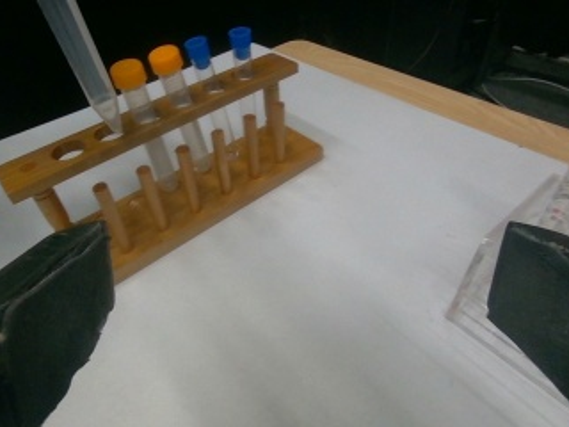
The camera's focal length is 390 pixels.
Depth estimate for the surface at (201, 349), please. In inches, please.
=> 9.3
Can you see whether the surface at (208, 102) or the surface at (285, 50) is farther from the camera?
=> surface at (285, 50)
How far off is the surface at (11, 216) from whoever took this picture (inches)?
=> 12.9
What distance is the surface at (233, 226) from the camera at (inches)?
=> 12.2
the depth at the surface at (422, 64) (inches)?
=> 58.5
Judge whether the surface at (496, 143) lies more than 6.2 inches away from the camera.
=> yes
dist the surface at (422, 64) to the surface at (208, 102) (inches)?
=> 55.6
